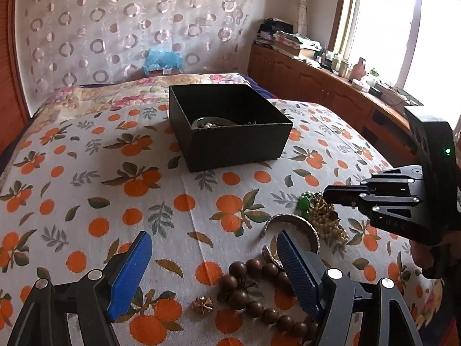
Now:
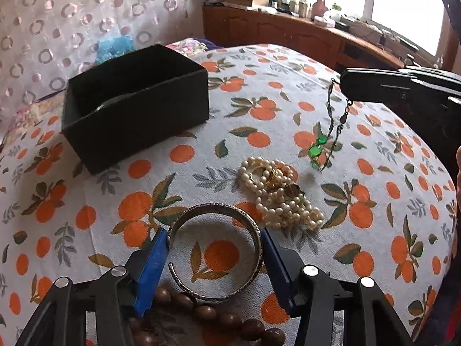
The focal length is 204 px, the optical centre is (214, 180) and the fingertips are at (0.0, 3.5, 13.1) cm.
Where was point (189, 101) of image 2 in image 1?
[275, 142]
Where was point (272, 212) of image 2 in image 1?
[321, 226]
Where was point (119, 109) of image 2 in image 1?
[228, 132]
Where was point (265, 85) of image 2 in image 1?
[315, 141]
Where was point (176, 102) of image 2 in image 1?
[268, 140]
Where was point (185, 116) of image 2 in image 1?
[267, 152]
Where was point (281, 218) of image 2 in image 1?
[325, 232]
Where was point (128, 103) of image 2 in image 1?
[235, 130]
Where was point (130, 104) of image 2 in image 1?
[236, 131]
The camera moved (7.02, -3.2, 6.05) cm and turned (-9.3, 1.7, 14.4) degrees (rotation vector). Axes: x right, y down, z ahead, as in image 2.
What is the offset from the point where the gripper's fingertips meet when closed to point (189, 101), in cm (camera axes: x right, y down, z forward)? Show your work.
In image 1: (275, 142)
Lens distortion: too large to triangulate
Estimated depth ≈ 16.6 cm
Right of the camera ≈ -2.2 cm
Down from the camera ≈ -6.9 cm
From the fingertips = (right, down, depth) - fingertips = (-2.2, -6.9, 16.6) - (0.0, 3.5, 13.1) = (-2.2, -10.4, 3.5) cm
Would closing now pinch that exact spot? no
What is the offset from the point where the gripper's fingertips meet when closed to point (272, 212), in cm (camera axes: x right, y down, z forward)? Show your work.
In image 1: (321, 226)
Lens distortion: large, but it has little effect on this depth
Corrected for the turn = (321, 226) rotated by (9.3, -1.7, -14.4) degrees = (316, 166)
Parallax in y = 166 - 212 = -46 px
Pixels from centre = 166 - 180 = -14 px
Depth = (focal length · move down - pixels from centre · move ahead) / parallax = (204 · (-3.2) - (-14) · 6.05) / (-46) = (-652.8 - (-84.7)) / (-46) = -568.1 / (-46) = 12.3 cm
Right of the camera = (x - centre x) · depth / focal length = (272 - 214) · 12.3 / 204 = 3.5 cm
Down from the camera = (y - centre y) · depth / focal length = (212 - 180) · 12.3 / 204 = 1.9 cm
From the fingertips = (right, down, depth) - fingertips = (3.5, 1.9, 12.3) - (0.0, 3.5, 13.1) = (3.5, -1.6, -0.8) cm
Would closing now pinch that exact spot? maybe
